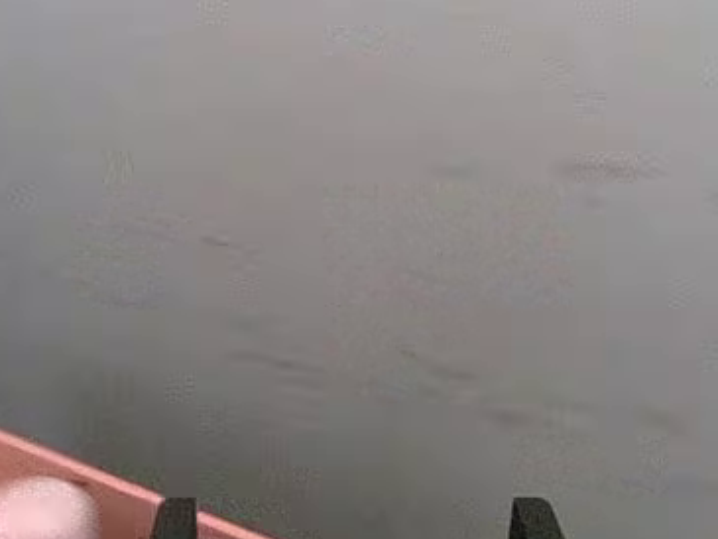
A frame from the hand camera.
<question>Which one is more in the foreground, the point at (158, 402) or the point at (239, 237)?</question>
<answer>the point at (239, 237)</answer>
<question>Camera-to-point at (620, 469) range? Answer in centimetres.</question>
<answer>35 centimeters</answer>
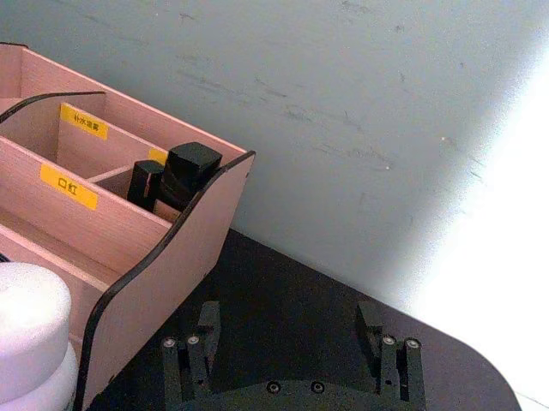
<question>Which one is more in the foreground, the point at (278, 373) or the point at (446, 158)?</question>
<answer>the point at (278, 373)</answer>
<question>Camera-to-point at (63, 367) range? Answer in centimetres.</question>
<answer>12 centimeters</answer>
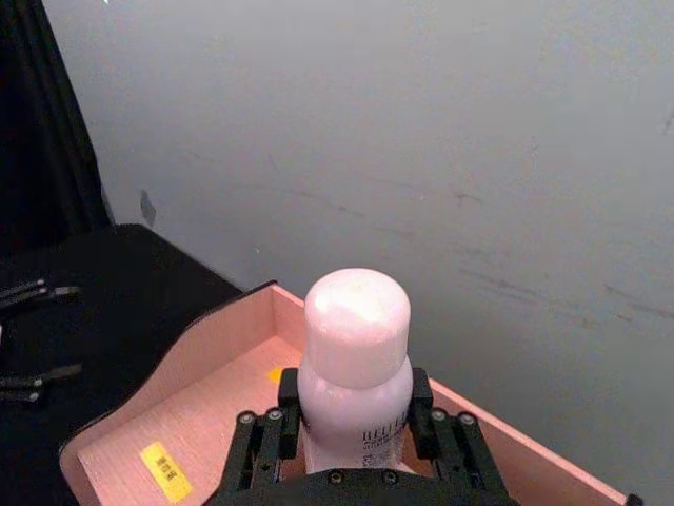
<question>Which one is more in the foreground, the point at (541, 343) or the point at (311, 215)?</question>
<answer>the point at (541, 343)</answer>
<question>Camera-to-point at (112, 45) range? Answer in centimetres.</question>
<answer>62 centimeters</answer>
